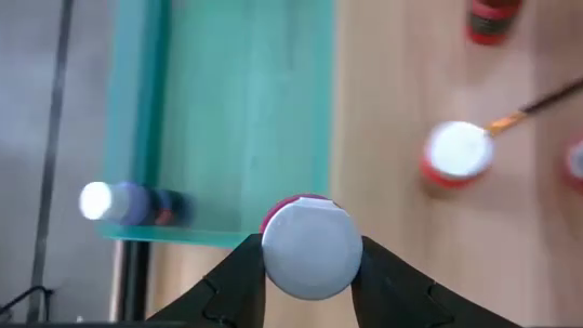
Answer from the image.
Operator: Estimate the white cap located at (313, 239)'s real width, not how big it looks in the image. Tell me briefly.
Robot: I'd say 1.0 in.
Operator: Tell me the distance from the viewpoint to the small red bottle located at (490, 22). Tell me briefly.
Robot: The small red bottle located at (490, 22) sits about 9.1 in away.
